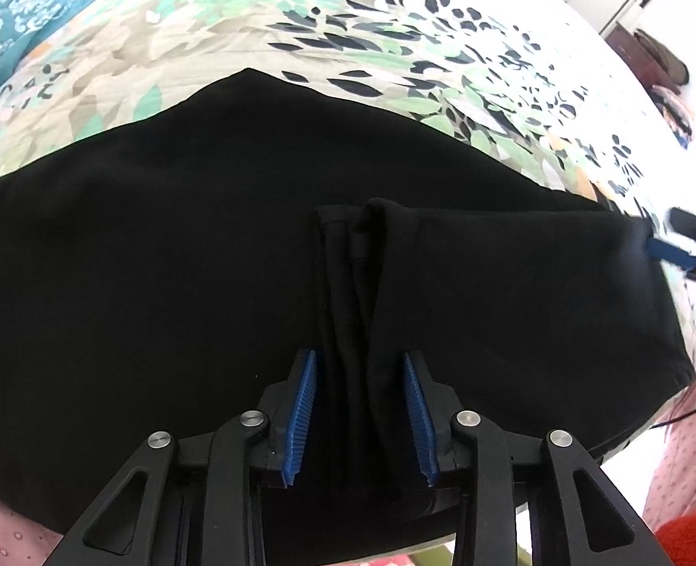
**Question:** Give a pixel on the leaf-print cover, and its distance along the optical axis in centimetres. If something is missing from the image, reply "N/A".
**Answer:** (360, 44), 23.0cm

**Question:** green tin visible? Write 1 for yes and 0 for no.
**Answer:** 0

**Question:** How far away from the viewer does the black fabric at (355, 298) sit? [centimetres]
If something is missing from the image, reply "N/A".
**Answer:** 12.3

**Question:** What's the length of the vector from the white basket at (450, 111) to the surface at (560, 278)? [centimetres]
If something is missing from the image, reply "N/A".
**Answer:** N/A

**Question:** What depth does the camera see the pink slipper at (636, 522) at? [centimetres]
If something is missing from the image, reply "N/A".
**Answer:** N/A

